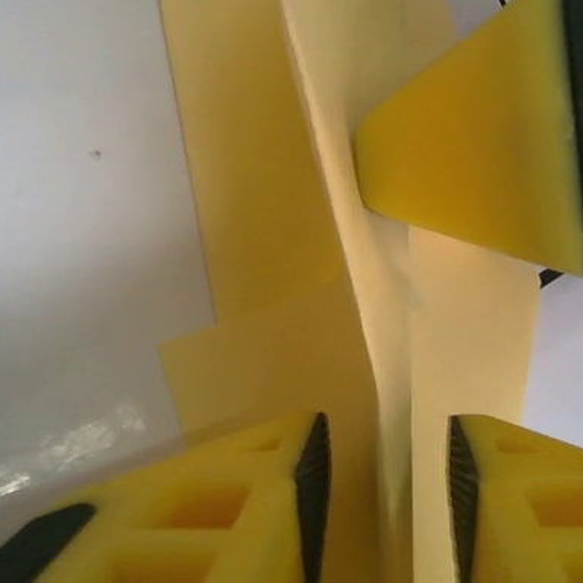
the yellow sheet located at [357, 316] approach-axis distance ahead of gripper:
0.03 meters
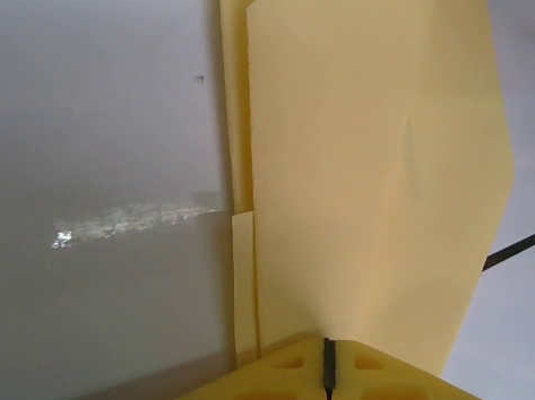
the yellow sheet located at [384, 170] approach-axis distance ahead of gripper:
0.03 meters
